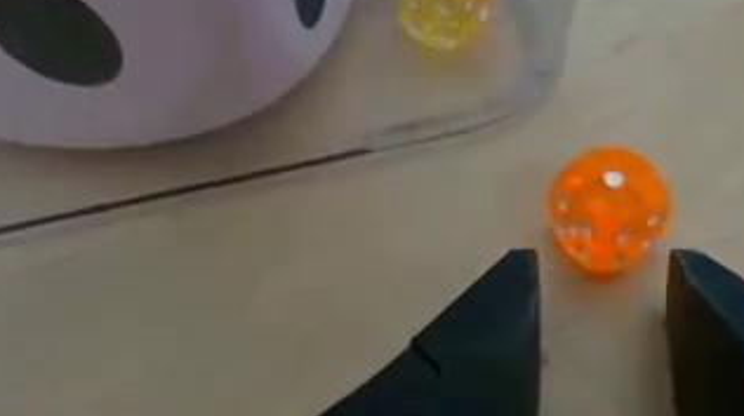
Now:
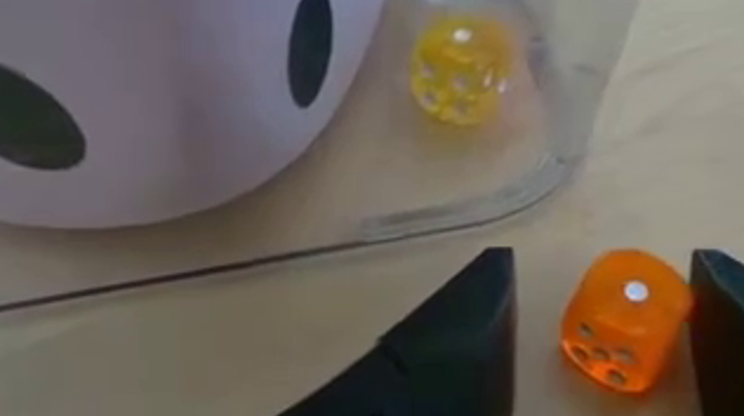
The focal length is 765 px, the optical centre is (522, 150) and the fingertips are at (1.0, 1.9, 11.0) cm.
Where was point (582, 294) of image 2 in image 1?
[564, 181]
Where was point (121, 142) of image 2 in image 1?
[157, 56]
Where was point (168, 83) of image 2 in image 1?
out of view
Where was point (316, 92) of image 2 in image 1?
[319, 16]
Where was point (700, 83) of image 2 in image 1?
[658, 6]
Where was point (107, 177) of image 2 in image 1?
[143, 92]
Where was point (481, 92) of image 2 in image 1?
[464, 18]
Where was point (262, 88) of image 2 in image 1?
[274, 9]
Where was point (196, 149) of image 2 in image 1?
[221, 63]
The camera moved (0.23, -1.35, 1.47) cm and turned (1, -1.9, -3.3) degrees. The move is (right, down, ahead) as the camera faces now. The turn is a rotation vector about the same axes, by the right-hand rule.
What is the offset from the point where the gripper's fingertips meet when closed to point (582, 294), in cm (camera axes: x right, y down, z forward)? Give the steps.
In image 1: (564, 181)
Lens distortion: small
Without the rotation = (564, 181) rotated by (-1, 1.9, 3.3) degrees = (587, 198)
Disparity in y = 198 - 294 = -96 px
Pixels from centre = 198 - 150 = 48 px
Depth = (focal length × move down - pixels from centre × move ahead) / disparity = (765 × (-1.35) - 48 × 1.47) / (-96) = (-1032.75 - 70.56) / (-96) = -1103.31 / (-96) = 11.5 cm
Right of the camera = (x - centre x) × depth / focal length = (582 - 522) × 11.5 / 765 = 0.9 cm
Down from the camera = (y - centre y) × depth / focal length = (294 - 150) × 11.5 / 765 = 2.2 cm
Offset = (right, down, depth) - fingertips = (0.9, 2.2, 11.5) - (1.0, 1.9, 11.0) = (-0.1, 0.3, 0.5) cm
If I closed now, would that point be between the fingertips? yes
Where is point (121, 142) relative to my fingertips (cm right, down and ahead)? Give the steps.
In image 1: (157, 56)
Lens distortion: small
Without the rotation = (157, 56) rotated by (-1, 1.9, 3.3) degrees = (194, 51)
Disparity in y = 51 - 142 = -91 px
Pixels from centre = 51 - 150 = -99 px
Depth = (focal length × move down - pixels from centre × move ahead) / disparity = (765 × (-1.35) - (-99) × 1.47) / (-91) = (-1032.75 - (-145.53)) / (-91) = -887.22 / (-91) = 9.7 cm
Right of the camera = (x - centre x) × depth / focal length = (121 - 522) × 9.7 / 765 = -5.1 cm
Down from the camera = (y - centre y) × depth / focal length = (142 - 150) × 9.7 / 765 = -0.1 cm
Offset = (right, down, depth) - fingertips = (-5.1, -0.1, 9.7) - (1.0, 1.9, 11.0) = (-6.1, -2.0, -1.3) cm
If I closed now, would that point be between the fingertips? no
